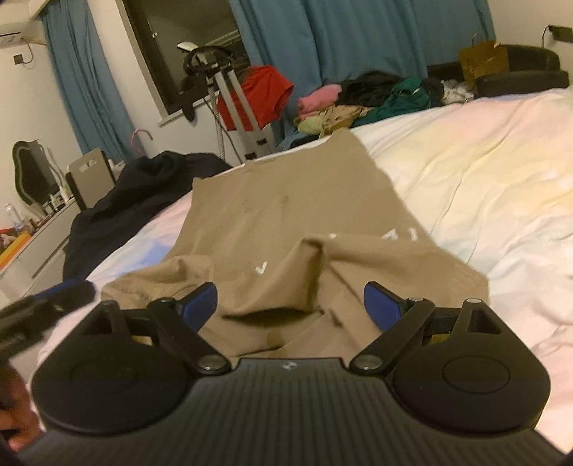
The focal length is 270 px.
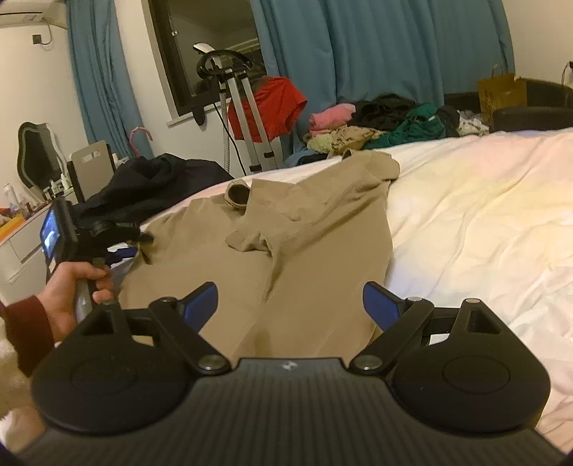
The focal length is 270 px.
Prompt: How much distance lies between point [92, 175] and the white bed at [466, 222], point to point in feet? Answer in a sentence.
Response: The distance is about 5.1 ft.

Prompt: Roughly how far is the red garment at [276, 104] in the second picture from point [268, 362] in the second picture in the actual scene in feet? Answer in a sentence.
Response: They're about 3.6 ft apart.

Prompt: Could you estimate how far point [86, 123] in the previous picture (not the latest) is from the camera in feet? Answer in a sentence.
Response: I'd estimate 4.8 ft.

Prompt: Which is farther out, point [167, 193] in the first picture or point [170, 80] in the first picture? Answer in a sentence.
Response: It would be point [170, 80] in the first picture.

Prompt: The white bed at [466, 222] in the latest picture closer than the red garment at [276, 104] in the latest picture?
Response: yep

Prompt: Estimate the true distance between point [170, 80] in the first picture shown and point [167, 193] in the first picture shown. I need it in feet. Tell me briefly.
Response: approx 4.7 ft

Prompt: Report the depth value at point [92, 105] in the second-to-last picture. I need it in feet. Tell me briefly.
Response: 4.6 ft from the camera.

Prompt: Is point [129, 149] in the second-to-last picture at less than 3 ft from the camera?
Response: nope

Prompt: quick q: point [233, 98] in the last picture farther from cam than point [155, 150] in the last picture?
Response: nope

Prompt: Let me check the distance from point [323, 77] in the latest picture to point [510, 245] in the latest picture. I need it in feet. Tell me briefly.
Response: Roughly 3.7 ft in a straight line.

